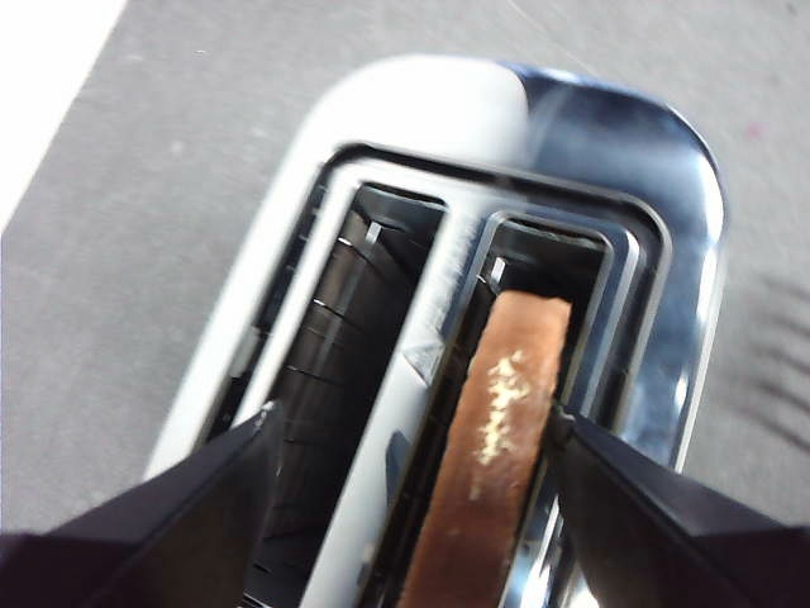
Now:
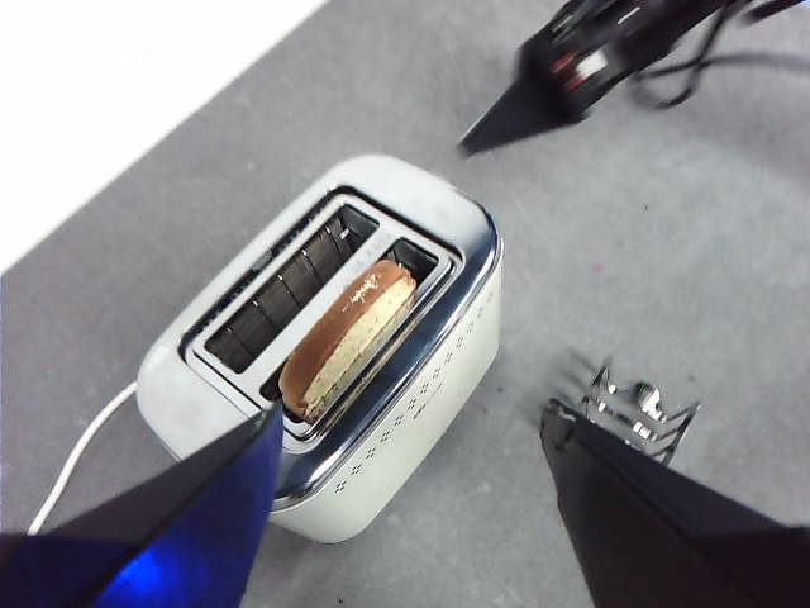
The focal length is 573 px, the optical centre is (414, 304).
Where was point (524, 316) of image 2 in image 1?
hidden
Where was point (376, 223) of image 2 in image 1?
[439, 203]
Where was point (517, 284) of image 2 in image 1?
hidden
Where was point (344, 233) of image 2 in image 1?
[373, 232]
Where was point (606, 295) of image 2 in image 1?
[786, 170]
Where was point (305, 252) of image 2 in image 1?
[321, 301]
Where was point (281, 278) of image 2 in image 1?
[295, 367]
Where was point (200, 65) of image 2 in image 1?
[54, 25]
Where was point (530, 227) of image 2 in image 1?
hidden
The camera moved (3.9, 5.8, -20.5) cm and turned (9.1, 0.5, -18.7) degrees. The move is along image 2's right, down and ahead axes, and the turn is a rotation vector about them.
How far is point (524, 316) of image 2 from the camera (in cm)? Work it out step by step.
Same point in image 1: hidden, so can't triangulate
Depth by eye ≈ 55.4 cm
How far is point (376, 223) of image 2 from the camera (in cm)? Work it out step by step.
Same point in image 1: (439, 203)
Lens distortion: small
Corrected for the turn = (439, 203) rotated by (-9.1, -0.5, 18.7) degrees = (450, 306)
Shift in y = 306 - 223 = 83 px
Pixels from centre = 306 - 304 = 2 px
Depth = (focal length × move down - pixels from centre × move ahead) / shift = (573 × 5.8 - 2 × (-20.5)) / 83 = (3323.4 - (-41)) / 83 = 3364.4 / 83 = 40.5 cm
